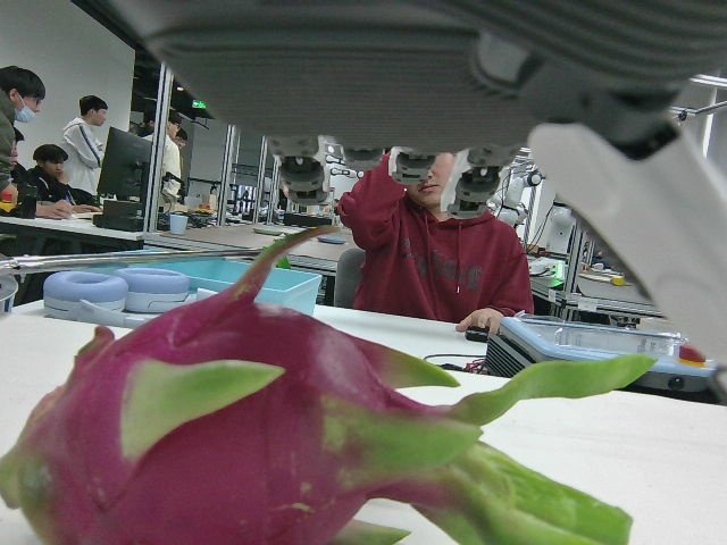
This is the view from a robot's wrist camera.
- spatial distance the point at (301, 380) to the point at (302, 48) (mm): 107
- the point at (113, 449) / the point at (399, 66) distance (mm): 128
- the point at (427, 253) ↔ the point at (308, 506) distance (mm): 1174
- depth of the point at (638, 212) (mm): 80
